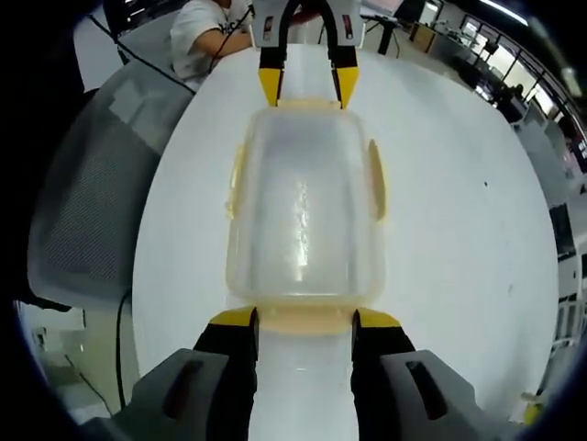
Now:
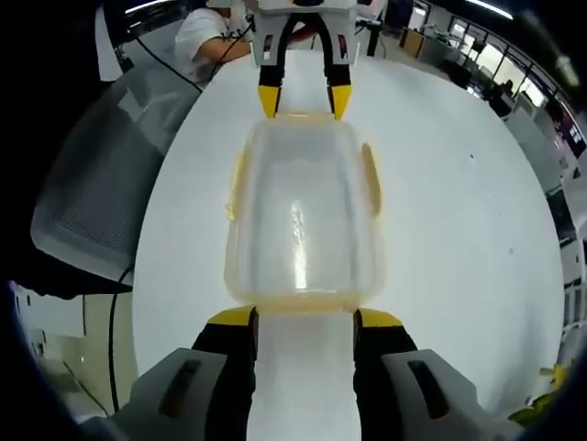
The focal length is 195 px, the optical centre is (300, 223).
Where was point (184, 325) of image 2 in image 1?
hidden
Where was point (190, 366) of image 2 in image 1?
on the gripper
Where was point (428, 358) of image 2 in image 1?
on the gripper
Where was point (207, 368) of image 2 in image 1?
on the gripper
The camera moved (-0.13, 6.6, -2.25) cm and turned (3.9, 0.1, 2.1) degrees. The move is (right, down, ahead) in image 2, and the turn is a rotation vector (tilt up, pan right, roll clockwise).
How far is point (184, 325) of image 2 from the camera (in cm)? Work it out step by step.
Same point in image 1: hidden, so can't triangulate
Depth: about 16.5 cm
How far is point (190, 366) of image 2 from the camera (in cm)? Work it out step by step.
Same point in image 1: it moves with the camera, so can't triangulate
Depth: about 4.5 cm
